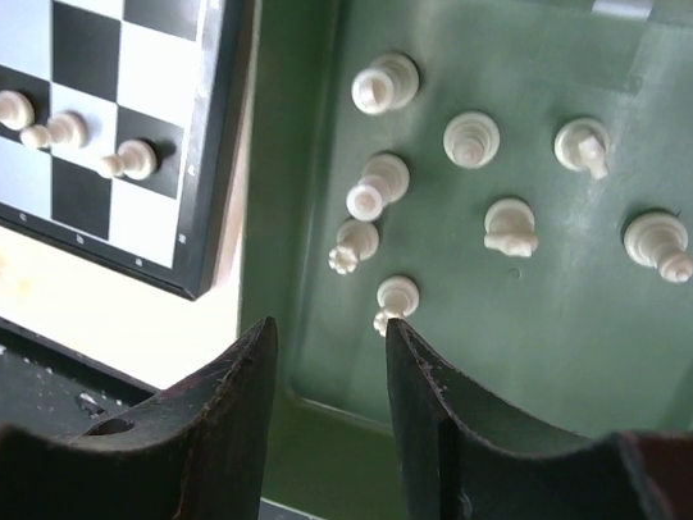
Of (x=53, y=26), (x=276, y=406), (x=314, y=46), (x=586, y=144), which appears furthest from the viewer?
(x=276, y=406)

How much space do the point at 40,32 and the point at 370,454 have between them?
22.7 cm

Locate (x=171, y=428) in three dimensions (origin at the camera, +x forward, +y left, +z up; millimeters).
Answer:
(70, 25, -24)

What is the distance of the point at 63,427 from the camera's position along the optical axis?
311mm

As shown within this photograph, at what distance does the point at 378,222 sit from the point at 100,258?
0.13 meters

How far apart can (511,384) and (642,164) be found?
0.10 m

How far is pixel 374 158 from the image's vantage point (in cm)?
19.3

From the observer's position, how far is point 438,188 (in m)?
0.20

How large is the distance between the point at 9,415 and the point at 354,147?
29.2 cm

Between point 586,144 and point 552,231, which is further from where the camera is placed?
point 552,231

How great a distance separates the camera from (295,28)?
15.4 centimetres

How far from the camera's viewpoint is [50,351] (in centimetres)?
29.6

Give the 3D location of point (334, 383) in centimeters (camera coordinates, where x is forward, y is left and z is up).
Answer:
(24.3, 0.6, -6.0)

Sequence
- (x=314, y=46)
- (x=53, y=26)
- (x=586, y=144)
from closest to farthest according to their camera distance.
(x=586, y=144), (x=314, y=46), (x=53, y=26)

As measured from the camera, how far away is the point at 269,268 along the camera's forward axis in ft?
0.61

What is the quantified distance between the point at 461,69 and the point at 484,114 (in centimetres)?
1.8

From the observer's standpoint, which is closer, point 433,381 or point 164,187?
point 433,381

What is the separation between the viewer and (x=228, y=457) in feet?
0.26

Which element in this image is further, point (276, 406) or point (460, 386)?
point (276, 406)

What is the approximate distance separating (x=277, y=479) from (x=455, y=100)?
0.551 ft

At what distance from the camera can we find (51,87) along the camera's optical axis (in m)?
0.21

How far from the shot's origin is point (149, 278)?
230 mm

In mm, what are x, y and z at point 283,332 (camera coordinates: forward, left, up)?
(229, 29, -33)
